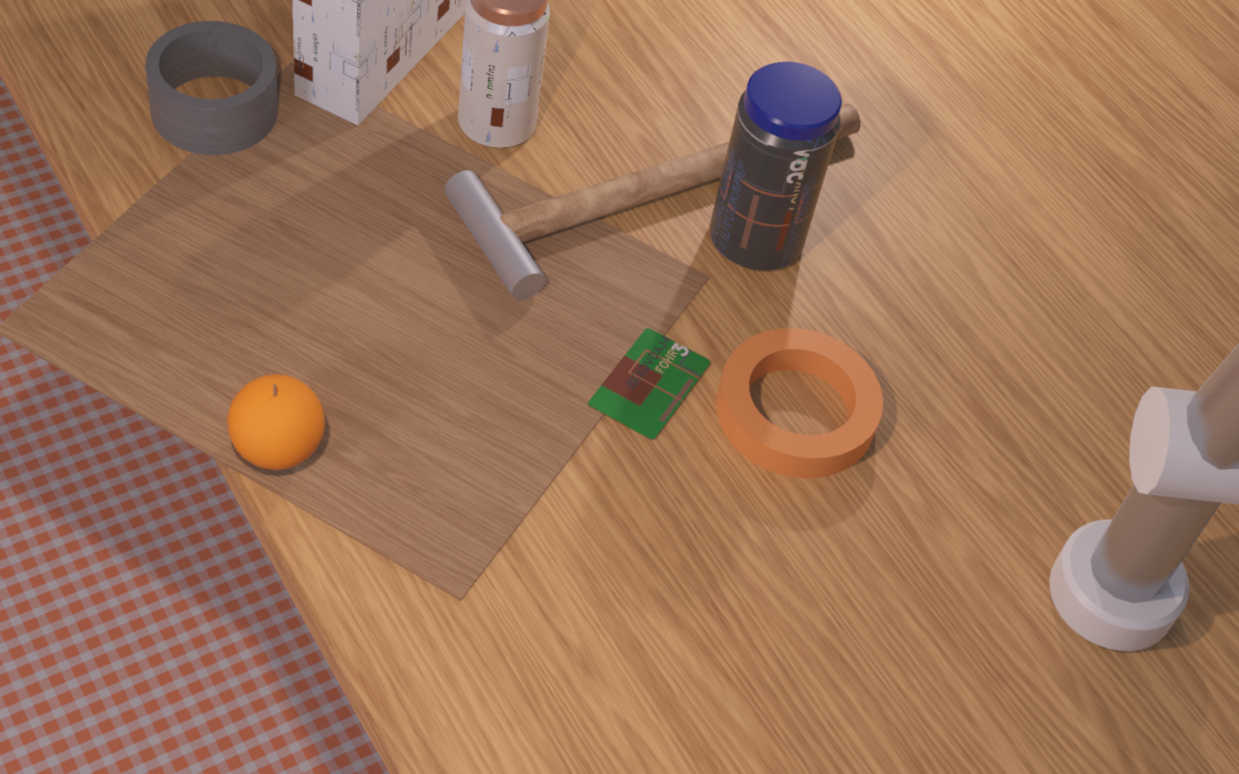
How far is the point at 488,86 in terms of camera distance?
1.365 metres

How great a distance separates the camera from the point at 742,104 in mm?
1287

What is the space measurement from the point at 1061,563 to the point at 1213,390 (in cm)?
21.5

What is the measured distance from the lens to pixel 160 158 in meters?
1.371

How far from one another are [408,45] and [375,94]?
0.165ft

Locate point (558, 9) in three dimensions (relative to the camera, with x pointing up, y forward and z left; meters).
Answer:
(0.315, 1.529, 0.051)

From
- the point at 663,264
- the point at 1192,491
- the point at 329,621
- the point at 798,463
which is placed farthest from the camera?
the point at 663,264

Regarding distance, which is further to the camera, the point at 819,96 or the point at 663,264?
the point at 663,264

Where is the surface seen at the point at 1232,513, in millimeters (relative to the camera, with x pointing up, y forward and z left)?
(-89, 1289, -431)

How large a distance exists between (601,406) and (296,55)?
0.372 meters

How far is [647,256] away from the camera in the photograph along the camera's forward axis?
136.7 centimetres

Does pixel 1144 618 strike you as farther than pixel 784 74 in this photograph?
No

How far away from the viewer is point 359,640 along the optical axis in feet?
3.749

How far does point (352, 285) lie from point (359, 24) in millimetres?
192

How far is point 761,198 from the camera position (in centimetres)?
131.0

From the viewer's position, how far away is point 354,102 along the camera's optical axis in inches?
54.96

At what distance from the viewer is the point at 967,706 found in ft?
3.827
